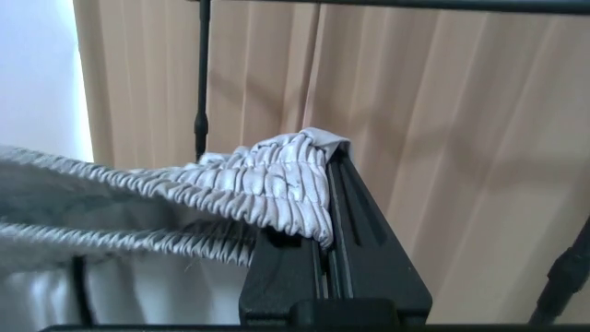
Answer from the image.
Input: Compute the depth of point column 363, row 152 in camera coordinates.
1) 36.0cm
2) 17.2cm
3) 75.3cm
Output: 3)
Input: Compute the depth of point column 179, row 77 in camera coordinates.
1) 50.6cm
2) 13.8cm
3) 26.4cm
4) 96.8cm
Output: 4)
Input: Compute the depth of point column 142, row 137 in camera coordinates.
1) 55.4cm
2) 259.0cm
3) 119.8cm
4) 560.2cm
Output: 3)
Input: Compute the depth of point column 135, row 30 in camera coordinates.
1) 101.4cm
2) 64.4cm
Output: 1)
